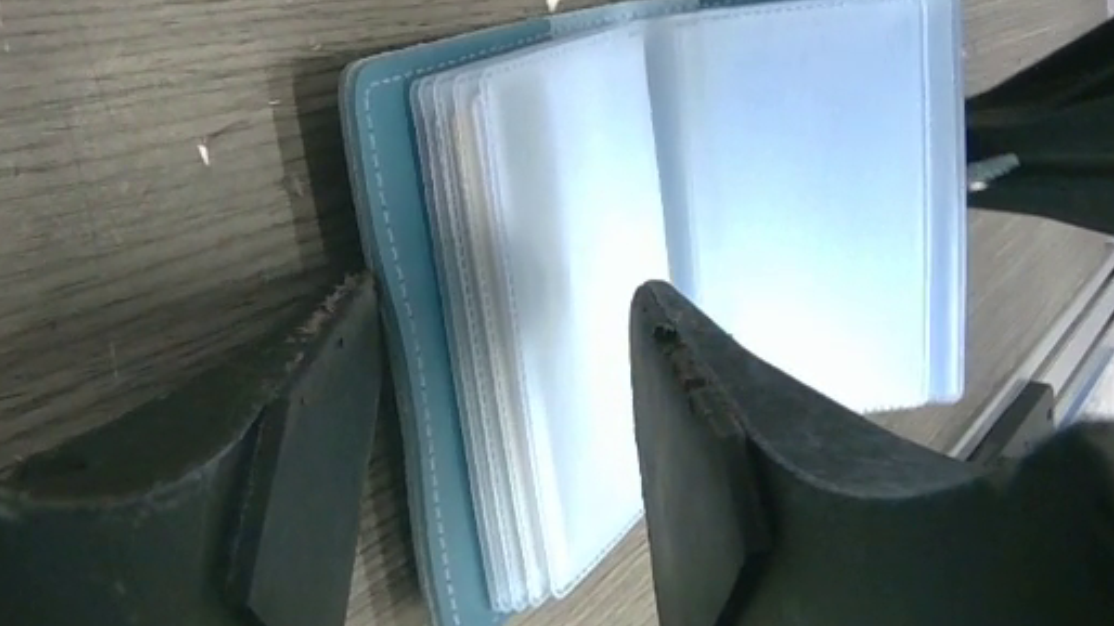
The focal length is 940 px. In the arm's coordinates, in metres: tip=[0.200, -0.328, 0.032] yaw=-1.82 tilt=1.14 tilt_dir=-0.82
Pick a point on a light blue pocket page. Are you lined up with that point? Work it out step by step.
Light blue pocket page: at (373, 85)
Spot straight below the gripper: (467, 296)
Error right in the image ≈ -0.018 m
Error up in the image ≈ 0.034 m
Image right, in the arm's axes = (cos(yaw), sin(yaw)) = (cos(-1.82), sin(-1.82)) = (-0.247, -0.969)
Image up, in the arm's axes = (-sin(yaw), cos(yaw)) = (0.969, -0.247)
Move = error right * image right + error up * image up = -0.018 * (-0.247, -0.969) + 0.034 * (0.969, -0.247) = (0.037, 0.009) m
Target = tip + move = (0.200, -0.328) + (0.037, 0.009) = (0.237, -0.319) m
Distance to move = sqrt(0.037^2 + 0.009^2) = 0.038 m
Lined up (within 0.02 m)? 0.038 >= 0.02, so no
